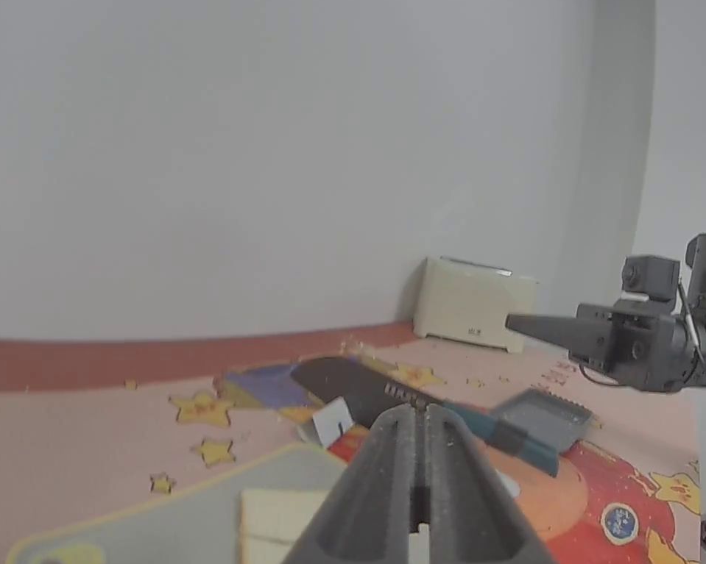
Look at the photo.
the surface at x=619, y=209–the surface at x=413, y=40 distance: 116.1 cm
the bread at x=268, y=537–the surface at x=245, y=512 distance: 2.3 cm
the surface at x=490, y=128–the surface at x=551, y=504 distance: 86.7 cm
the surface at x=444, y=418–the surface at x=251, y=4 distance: 56.1 cm
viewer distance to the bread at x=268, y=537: 23.3 cm
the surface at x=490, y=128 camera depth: 89.4 cm
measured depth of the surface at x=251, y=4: 43.7 cm
